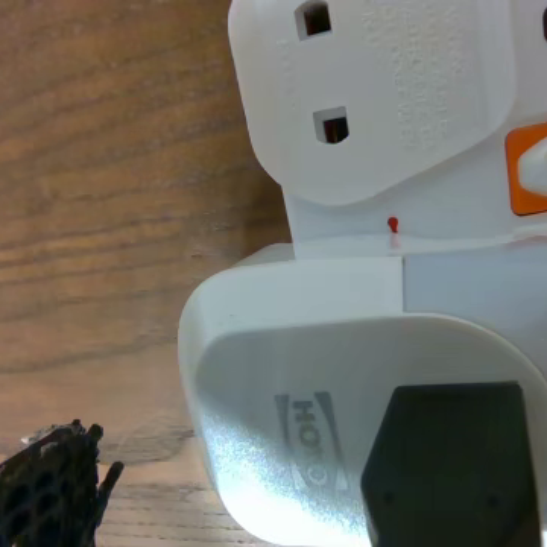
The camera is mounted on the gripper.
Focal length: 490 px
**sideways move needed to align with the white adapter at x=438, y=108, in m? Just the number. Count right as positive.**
+0.020

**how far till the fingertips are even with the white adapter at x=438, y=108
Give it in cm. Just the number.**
1.7

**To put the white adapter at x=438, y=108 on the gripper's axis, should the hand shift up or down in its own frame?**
up

